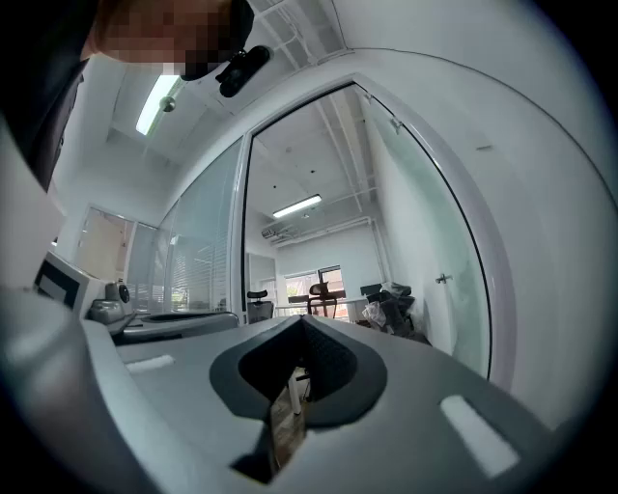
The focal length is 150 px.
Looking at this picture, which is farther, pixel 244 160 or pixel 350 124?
pixel 350 124

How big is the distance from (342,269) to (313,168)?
2975mm

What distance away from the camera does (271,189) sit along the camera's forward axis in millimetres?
3747

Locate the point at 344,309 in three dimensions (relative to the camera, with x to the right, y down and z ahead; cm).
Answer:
(112.4, 193.8, 416.6)

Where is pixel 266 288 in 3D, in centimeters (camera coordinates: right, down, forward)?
(-133.3, 141.7, 456.0)

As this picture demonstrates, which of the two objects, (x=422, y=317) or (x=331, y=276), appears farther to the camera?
(x=331, y=276)

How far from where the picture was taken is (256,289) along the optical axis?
4180 mm

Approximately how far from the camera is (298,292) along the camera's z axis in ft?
16.629

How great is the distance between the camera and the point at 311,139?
7.994 ft

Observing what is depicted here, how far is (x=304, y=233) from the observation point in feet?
16.052

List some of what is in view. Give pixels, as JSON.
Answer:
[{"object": "glass door", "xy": [425, 260]}]

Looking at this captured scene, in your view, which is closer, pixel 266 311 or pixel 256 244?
pixel 266 311

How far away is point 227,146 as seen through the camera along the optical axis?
46.02 inches

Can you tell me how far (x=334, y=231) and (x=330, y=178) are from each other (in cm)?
166.3

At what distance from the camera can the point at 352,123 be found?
1.879 metres

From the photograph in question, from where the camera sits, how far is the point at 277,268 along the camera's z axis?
5.343 m

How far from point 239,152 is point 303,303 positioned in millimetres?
4466

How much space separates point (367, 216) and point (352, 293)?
7.459ft
